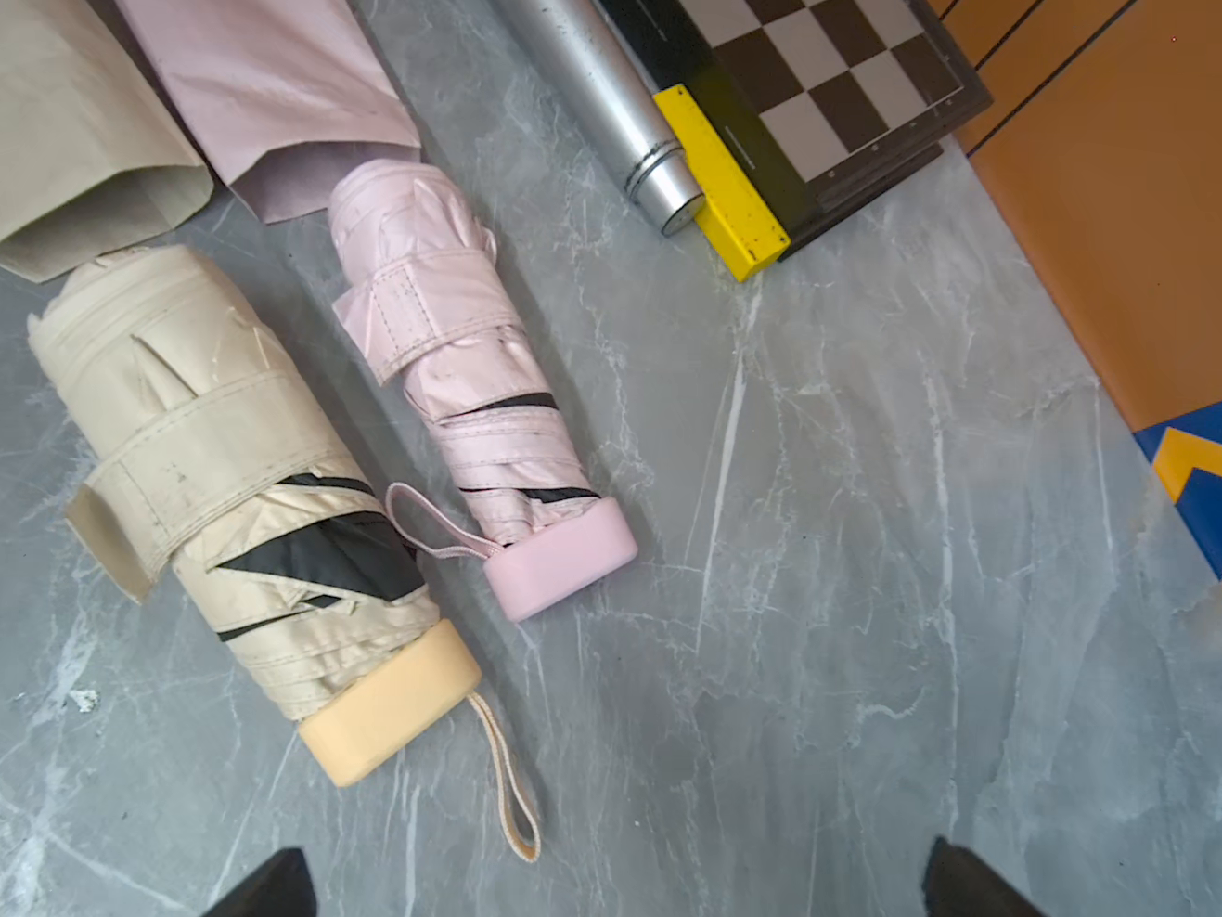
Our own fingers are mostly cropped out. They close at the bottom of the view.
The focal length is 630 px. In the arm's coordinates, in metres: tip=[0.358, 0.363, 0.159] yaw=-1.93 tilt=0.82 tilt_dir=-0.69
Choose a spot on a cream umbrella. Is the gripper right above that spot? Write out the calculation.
Cream umbrella: pixel (235, 467)
Going straight down, the gripper lands at: (505, 804)
Gap right in the picture ≈ -0.087 m
Gap up in the picture ≈ 0.088 m
Picture right, in the arm's axes = (cos(yaw), sin(yaw)) = (cos(-1.93), sin(-1.93)) = (-0.352, -0.936)
Picture up, in the arm's axes = (-sin(yaw), cos(yaw)) = (0.936, -0.352)
Move = gap right × picture right + gap up × picture up = -0.087 × (-0.352, -0.936) + 0.088 × (0.936, -0.352) = (0.113, 0.050) m
New position = tip + move = (0.358, 0.363) + (0.113, 0.050) = (0.471, 0.413) m
Distance to move = √(0.113² + 0.050²) = 0.124 m
Lined up (within 0.02 m)? 0.124 ≥ 0.02, so no
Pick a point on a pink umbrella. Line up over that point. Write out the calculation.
Pink umbrella: pixel (464, 369)
Going straight down, the gripper lands at: (505, 804)
Gap right in the picture ≈ -0.027 m
Gap up in the picture ≈ 0.131 m
Picture right, in the arm's axes = (cos(yaw), sin(yaw)) = (cos(-1.93), sin(-1.93)) = (-0.352, -0.936)
Picture up, in the arm's axes = (-sin(yaw), cos(yaw)) = (0.936, -0.352)
Move = gap right × picture right + gap up × picture up = -0.027 × (-0.352, -0.936) + 0.131 × (0.936, -0.352) = (0.132, -0.021) m
New position = tip + move = (0.358, 0.363) + (0.132, -0.021) = (0.490, 0.342) m
Distance to move = √(0.132² + (-0.021)²) = 0.134 m
Lined up already (within 0.02 m)? 0.134 ≥ 0.02, so no
